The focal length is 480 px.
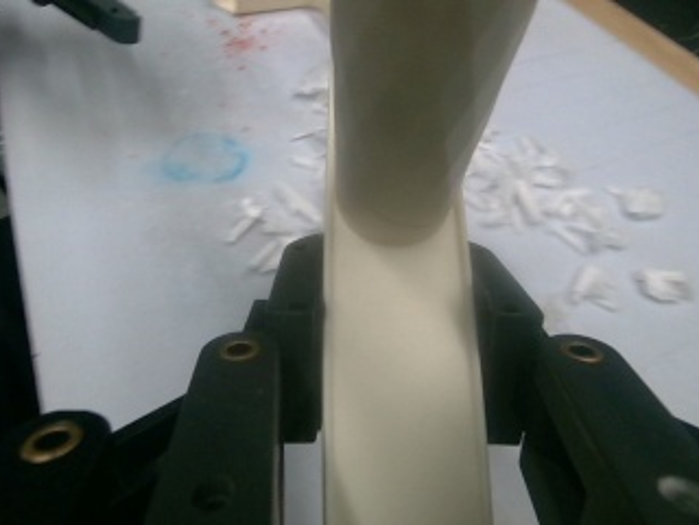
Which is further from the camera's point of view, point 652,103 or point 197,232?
point 652,103

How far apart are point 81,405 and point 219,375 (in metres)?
0.164

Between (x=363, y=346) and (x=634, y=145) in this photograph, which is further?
(x=634, y=145)

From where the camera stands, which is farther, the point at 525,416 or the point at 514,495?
the point at 514,495

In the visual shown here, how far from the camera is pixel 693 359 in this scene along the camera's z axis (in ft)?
0.790

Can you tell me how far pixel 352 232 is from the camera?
98 millimetres

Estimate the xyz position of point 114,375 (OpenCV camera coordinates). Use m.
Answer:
(-0.102, 0.049, 0.204)

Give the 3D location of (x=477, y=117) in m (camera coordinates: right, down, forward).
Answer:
(0.021, -0.024, 0.079)

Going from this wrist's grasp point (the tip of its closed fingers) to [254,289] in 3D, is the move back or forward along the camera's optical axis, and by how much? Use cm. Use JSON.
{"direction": "forward", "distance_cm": 12.4}

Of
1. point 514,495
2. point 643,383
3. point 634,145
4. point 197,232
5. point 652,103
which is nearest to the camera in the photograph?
point 643,383

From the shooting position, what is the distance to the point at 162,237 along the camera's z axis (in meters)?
0.249

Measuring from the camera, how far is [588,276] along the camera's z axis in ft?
0.870

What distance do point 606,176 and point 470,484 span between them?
0.303 m

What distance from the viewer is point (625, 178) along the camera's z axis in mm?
318

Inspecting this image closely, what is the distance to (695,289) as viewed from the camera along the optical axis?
268mm

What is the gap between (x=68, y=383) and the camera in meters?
0.200

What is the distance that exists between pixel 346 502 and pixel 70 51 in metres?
0.379

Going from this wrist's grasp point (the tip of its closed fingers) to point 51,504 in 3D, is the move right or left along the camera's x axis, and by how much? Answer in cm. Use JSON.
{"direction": "left", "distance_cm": 3.9}

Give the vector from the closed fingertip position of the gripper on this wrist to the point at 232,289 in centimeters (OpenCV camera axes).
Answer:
(-6.6, 0.7, 12.2)

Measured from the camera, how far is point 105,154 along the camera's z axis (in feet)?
0.920

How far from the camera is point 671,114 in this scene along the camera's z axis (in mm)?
371

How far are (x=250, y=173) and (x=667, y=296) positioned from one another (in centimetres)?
24.7

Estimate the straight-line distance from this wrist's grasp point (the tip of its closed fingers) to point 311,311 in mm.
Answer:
34

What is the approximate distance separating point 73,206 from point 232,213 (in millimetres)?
85

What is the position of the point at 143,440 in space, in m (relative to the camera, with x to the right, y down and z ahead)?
(-0.029, 0.025, 0.065)

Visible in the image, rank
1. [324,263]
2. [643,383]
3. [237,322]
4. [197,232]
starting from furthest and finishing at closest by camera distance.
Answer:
[197,232], [237,322], [324,263], [643,383]
